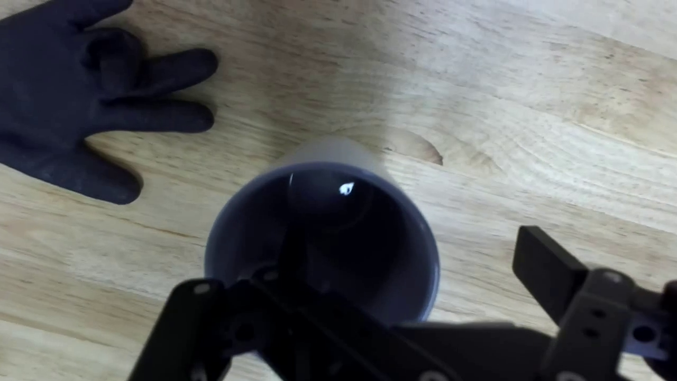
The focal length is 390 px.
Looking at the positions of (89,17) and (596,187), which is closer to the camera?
(89,17)

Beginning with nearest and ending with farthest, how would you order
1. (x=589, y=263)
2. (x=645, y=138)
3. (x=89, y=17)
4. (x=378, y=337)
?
(x=378, y=337), (x=89, y=17), (x=645, y=138), (x=589, y=263)

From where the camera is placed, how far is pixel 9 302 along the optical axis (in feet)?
0.944

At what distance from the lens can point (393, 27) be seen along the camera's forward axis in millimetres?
234

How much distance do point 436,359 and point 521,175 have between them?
0.697 ft

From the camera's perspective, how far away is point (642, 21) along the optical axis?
0.232 metres

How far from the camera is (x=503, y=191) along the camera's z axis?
261mm

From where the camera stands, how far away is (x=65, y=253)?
0.276 meters

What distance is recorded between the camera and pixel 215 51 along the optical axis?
0.238m

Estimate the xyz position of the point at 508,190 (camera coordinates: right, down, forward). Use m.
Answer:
(0.113, -0.001, 0.261)

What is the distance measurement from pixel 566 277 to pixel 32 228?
0.323 metres

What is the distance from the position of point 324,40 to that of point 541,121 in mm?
147

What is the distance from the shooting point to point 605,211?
0.264 meters

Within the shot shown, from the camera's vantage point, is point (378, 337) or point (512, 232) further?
point (512, 232)

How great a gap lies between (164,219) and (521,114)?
0.248 metres

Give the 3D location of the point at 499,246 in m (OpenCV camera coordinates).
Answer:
(0.111, 0.038, 0.272)

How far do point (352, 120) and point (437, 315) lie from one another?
0.513 feet

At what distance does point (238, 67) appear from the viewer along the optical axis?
24.1 cm

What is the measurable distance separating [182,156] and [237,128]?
0.042 meters

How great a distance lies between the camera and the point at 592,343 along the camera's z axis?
3.21 inches

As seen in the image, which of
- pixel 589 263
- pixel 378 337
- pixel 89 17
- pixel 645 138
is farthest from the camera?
pixel 589 263

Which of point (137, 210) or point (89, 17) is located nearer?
point (89, 17)

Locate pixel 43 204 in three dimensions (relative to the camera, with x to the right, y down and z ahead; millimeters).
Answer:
(-204, 8, 267)
